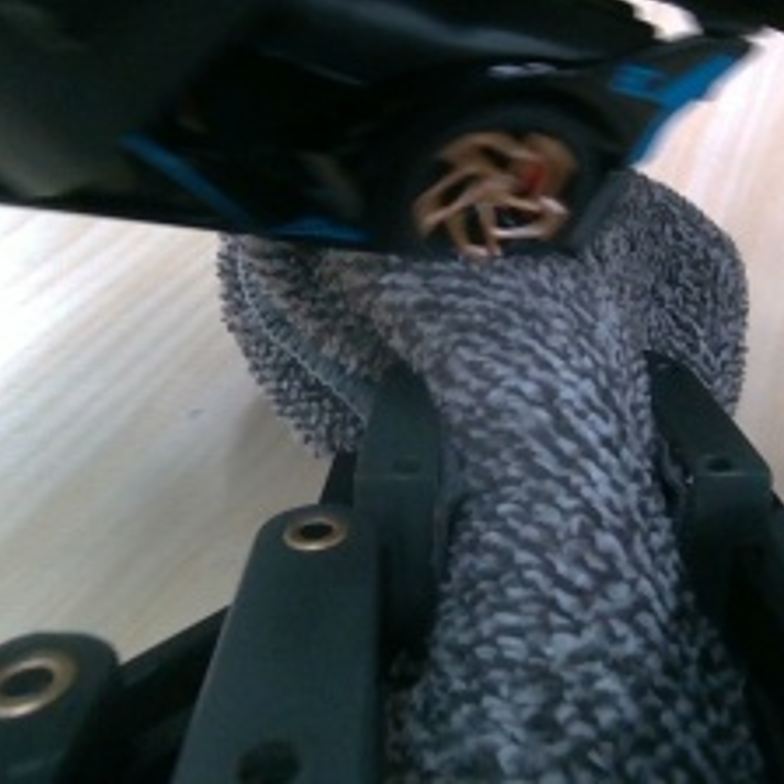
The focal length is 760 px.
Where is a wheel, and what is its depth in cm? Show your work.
Location: (491, 176)
Edge pixels: (387, 196), (595, 168)
Apparent size = √((595 − 387)² + (196 − 168)²) = 210 px
True size ≈ 2.2 cm
Depth = focal length × true size ÷ apparent size = 760 × 2.2 ÷ 210 = 8.0 cm
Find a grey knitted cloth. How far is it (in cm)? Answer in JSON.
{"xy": [575, 684], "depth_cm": 5.5}
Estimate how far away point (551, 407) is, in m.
0.07
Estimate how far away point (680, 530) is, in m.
0.07
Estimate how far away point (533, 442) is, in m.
0.07
